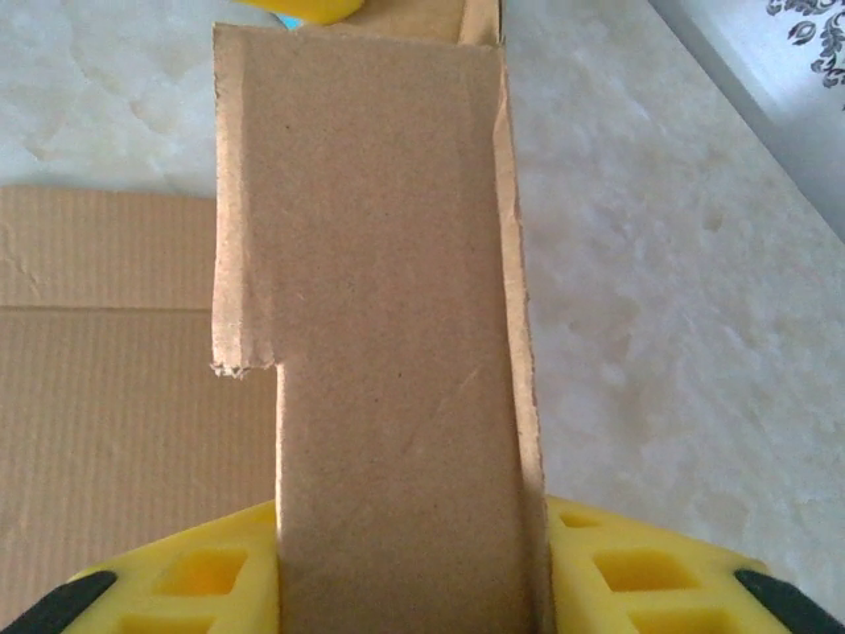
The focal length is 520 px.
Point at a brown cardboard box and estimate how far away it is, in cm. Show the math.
Pixel: (367, 276)
Edges: (214, 339), (524, 310)
Size in the image = sqrt((524 - 214)^2 + (339 - 310)^2) = 311 px
Actual size: about 4.4 cm
Distance = focal length * actual size / size in the image = 520 * 4.4 / 311 = 7.4 cm
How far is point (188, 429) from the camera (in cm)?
20.5
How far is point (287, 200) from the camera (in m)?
0.075
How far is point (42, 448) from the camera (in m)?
0.191
